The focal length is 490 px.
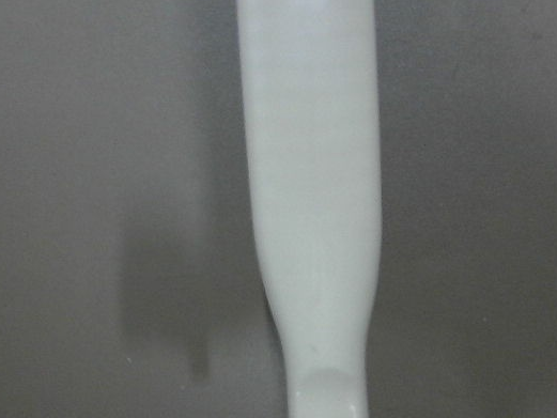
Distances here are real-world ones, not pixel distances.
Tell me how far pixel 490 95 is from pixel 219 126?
108mm

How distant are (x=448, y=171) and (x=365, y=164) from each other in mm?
66

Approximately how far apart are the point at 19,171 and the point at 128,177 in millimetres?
48

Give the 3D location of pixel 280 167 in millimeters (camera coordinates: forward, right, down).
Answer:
(144, 1, -12)

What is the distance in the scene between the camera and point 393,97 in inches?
7.75

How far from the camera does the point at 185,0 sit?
20.2 cm

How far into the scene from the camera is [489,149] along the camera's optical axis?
0.195m

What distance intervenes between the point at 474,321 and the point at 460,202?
4.8 centimetres

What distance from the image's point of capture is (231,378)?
0.677 ft

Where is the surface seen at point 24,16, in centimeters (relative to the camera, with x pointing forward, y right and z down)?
(20.8, -10.6, -8.0)

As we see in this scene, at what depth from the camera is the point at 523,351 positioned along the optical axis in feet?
0.644

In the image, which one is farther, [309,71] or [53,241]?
[53,241]

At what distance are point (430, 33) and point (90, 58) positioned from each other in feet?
0.452

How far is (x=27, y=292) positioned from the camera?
212mm

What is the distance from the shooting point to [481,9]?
0.633 feet

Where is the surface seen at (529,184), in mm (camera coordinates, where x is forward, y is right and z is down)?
(194, 99, -10)

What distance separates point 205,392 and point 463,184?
0.448 feet

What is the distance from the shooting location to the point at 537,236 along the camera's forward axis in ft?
0.637

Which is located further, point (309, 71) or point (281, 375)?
point (281, 375)

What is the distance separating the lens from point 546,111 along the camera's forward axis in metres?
0.192

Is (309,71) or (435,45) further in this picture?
(435,45)
